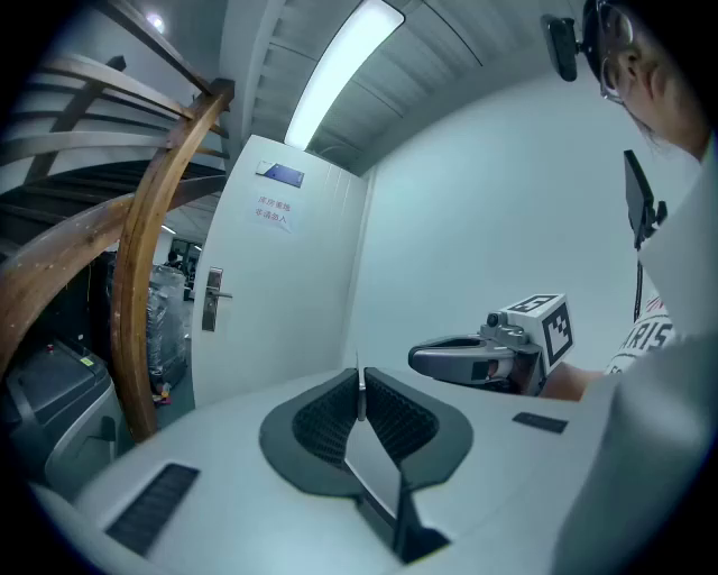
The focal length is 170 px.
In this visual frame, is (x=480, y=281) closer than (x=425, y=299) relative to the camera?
Yes

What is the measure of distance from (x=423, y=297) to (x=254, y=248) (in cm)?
90.9

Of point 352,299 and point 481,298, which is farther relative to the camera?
point 352,299

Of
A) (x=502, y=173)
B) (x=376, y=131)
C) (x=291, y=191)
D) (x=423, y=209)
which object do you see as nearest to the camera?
(x=502, y=173)

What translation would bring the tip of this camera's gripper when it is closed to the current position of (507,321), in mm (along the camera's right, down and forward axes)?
(170, -12, 54)

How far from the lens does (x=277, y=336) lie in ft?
3.006

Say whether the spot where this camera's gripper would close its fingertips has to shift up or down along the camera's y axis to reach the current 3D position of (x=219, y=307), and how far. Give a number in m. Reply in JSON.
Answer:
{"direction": "down", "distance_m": 0.052}

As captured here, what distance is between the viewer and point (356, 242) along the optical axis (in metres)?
1.168

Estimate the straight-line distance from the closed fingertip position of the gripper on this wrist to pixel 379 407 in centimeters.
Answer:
3.0

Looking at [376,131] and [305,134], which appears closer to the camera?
[305,134]

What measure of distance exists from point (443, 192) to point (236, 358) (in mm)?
1381

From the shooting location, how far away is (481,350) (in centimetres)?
14.7

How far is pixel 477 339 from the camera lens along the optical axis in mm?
190

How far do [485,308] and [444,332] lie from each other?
0.175 metres

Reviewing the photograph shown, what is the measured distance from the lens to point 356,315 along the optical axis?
1042 mm

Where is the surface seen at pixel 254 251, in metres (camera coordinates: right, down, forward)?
(-0.586, -0.204, 0.845)

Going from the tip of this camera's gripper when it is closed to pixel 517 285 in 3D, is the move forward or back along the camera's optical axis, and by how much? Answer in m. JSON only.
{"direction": "forward", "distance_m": 0.309}

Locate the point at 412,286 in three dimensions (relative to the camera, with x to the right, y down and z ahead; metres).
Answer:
(0.240, -0.003, 0.752)

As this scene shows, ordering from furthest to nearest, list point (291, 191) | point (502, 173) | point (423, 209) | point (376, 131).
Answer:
point (376, 131) > point (291, 191) > point (423, 209) > point (502, 173)

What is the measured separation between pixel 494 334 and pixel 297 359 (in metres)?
1.045

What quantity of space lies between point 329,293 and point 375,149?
126.4 cm

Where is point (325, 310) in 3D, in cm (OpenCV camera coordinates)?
(-21.5, 14.7, 106.5)

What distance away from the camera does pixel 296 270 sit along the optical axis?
97.0cm

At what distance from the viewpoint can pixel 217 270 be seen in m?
0.741

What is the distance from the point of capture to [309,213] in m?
0.996

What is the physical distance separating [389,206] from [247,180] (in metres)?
0.869

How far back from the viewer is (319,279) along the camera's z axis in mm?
1042
